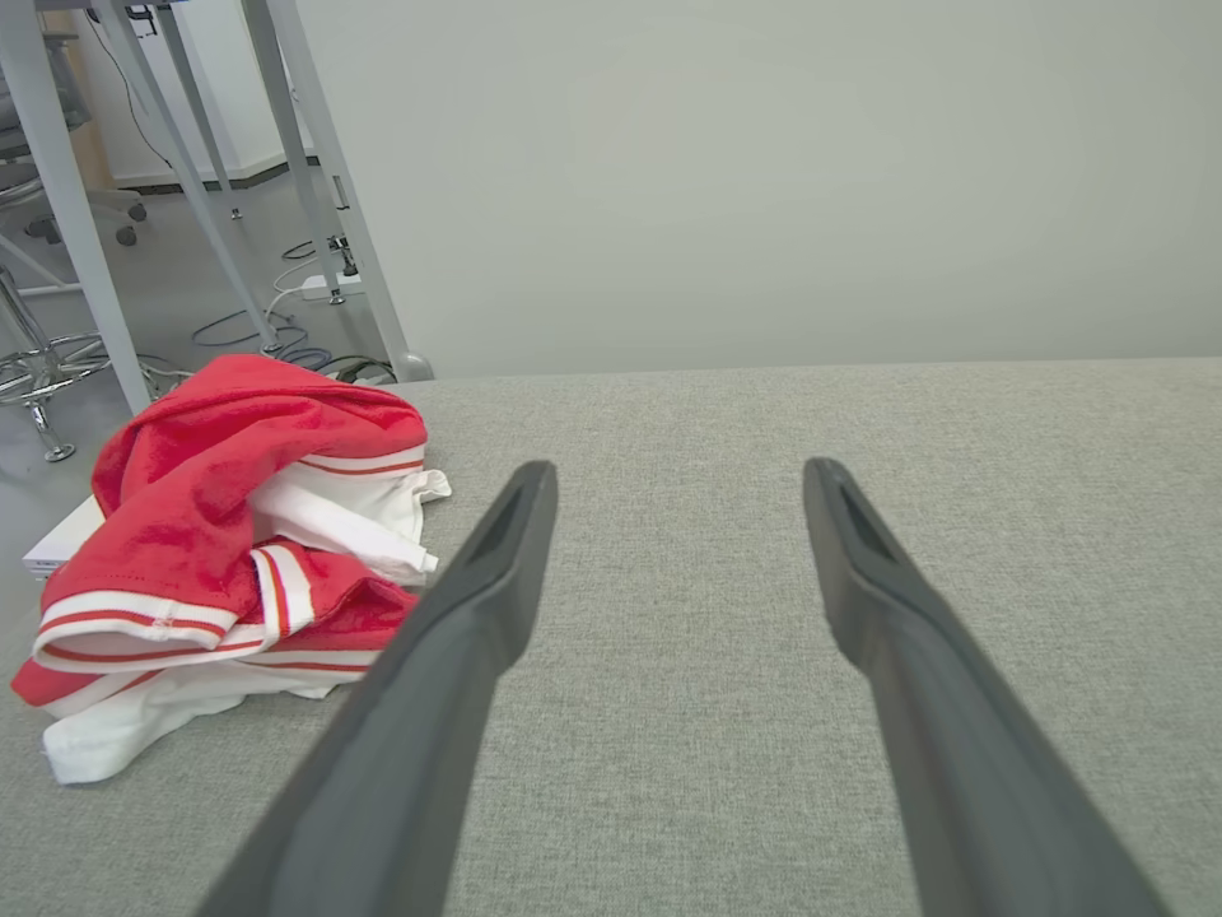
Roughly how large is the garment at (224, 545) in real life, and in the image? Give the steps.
Physical size: about 16.9 cm
Edge pixels: (41, 620), (421, 465)
Size in pixels = sqrt((421 - 41)^2 + (620 - 465)^2) = 410 px
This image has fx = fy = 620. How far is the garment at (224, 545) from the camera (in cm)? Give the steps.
Depth = focal length * physical size / size in pixels = 620 * 16.9 / 410 = 25.6 cm
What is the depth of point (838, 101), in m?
0.538
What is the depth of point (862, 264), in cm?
62.3
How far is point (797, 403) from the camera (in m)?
0.408
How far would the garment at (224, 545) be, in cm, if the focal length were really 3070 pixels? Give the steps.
Depth = focal length * physical size / size in pixels = 3070 * 16.9 / 410 = 126.5 cm
